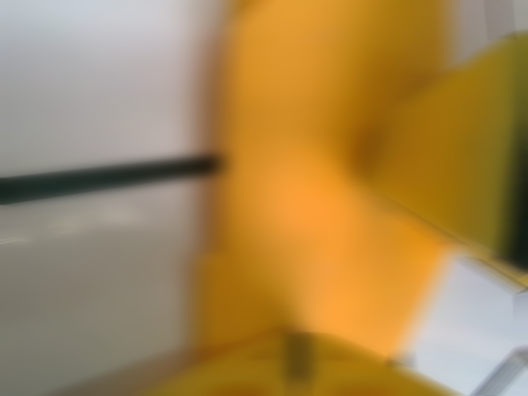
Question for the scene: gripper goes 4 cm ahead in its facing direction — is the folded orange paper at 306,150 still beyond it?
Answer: Nope.
